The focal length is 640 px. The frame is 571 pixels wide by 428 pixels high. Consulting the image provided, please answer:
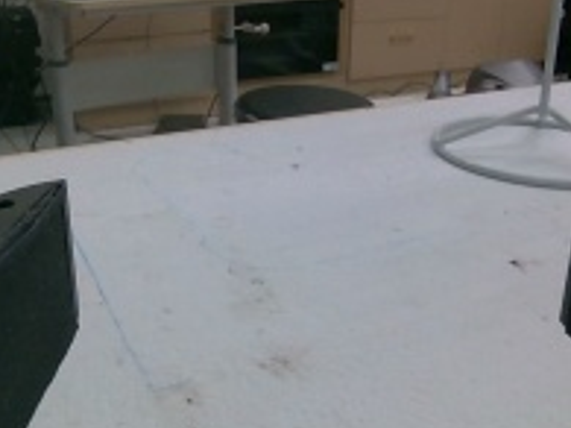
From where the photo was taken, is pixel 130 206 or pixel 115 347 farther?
pixel 130 206

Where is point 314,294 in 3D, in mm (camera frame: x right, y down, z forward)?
(12, 33, 264)

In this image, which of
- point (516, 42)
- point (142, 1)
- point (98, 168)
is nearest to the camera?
point (98, 168)

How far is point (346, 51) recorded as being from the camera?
282.6 cm

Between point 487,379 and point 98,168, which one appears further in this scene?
point 98,168

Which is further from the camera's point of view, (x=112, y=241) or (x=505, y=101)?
(x=505, y=101)

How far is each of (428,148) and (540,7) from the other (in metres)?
3.08

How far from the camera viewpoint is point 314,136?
1.516 feet

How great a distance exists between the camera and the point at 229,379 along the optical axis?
214 millimetres

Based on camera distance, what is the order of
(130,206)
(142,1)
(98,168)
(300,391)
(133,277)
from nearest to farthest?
1. (300,391)
2. (133,277)
3. (130,206)
4. (98,168)
5. (142,1)

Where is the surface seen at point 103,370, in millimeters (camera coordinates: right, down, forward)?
(-62, 53, 216)

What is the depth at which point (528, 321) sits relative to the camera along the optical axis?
0.816 ft

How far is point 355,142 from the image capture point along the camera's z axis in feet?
1.47

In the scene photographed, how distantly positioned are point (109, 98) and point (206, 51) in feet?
1.18

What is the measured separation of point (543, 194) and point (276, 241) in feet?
0.53

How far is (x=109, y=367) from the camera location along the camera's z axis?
21.8 centimetres

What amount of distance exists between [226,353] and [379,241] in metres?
0.11

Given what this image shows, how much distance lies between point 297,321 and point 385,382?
0.04 m

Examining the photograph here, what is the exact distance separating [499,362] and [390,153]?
0.729 ft

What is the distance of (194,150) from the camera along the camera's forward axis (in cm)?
42.7

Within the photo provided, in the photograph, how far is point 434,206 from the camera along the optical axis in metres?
0.35

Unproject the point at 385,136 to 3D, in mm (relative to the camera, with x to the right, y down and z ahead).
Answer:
(72, -57, 463)

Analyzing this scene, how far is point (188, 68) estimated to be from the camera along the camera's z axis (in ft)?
6.76
